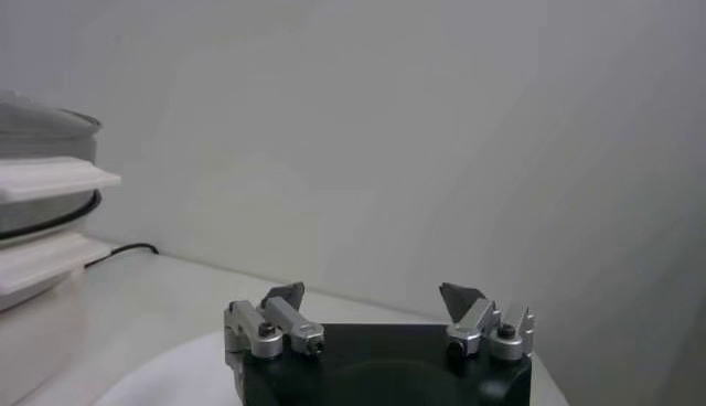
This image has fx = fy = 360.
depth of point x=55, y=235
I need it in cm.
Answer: About 26.3 centimeters.
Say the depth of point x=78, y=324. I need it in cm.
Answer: About 32.8 centimeters.
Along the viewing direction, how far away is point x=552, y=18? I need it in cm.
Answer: About 45.2 centimeters.
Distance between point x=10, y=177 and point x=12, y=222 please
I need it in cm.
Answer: About 5.1 centimeters.
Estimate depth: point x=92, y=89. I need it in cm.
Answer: About 56.3 centimeters.
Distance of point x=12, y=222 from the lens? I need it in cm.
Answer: About 23.3 centimeters.
